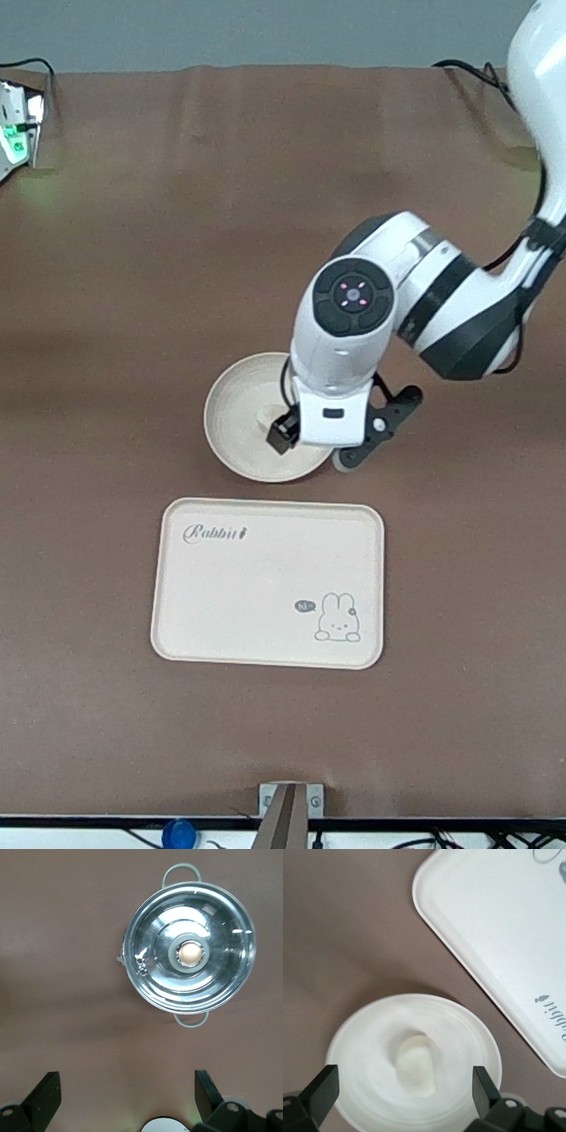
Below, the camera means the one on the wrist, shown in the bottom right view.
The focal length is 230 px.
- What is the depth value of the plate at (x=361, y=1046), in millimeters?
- About 256 millimeters
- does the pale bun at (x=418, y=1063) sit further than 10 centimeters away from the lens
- Yes
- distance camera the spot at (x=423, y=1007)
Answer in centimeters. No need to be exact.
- About 24 centimeters
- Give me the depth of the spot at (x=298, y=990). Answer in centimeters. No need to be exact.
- About 25 centimeters
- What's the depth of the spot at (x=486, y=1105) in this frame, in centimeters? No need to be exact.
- About 12 centimeters
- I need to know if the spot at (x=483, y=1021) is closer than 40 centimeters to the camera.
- Yes
